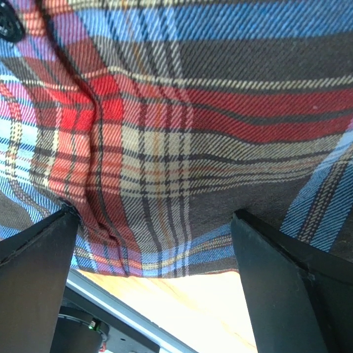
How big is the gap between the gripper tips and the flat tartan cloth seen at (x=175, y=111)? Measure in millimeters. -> 63
